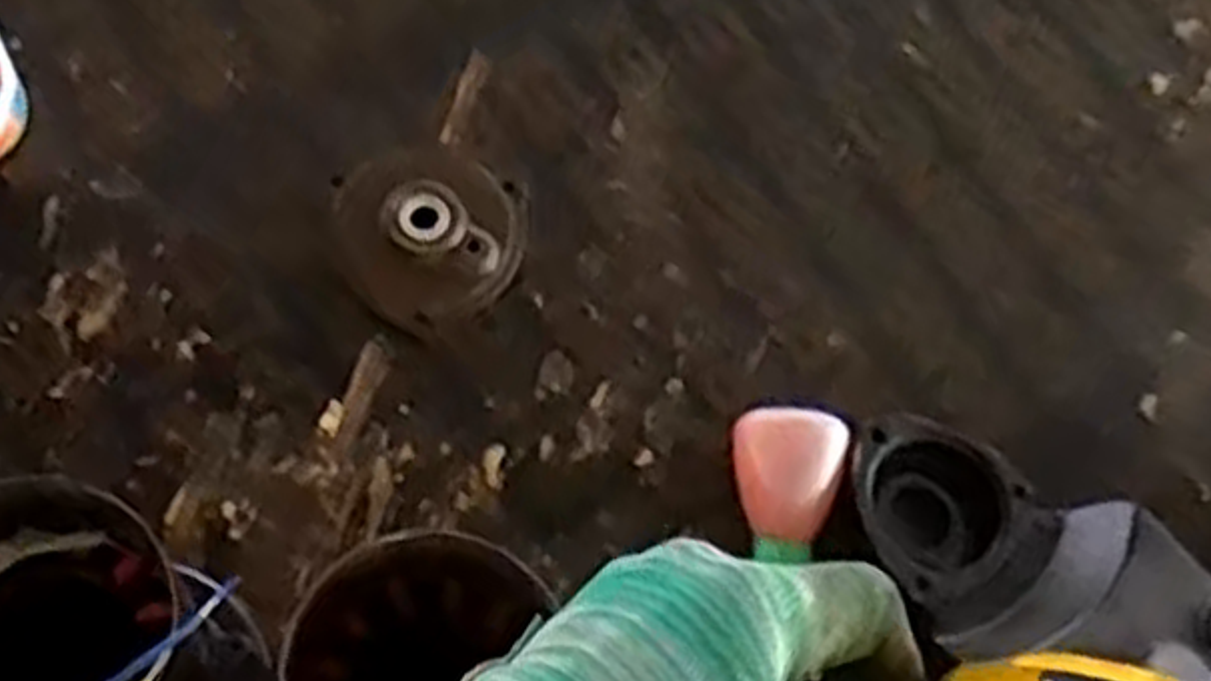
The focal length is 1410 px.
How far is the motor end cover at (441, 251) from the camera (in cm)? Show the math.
Edge pixels: (331, 234), (527, 234)
Actual span ≈ 9.3 cm
Span in the image = 527 − 331 = 196 px
Depth = focal length × actual span ÷ span in the image = 1410 × 9.3 ÷ 196 = 66.9 cm
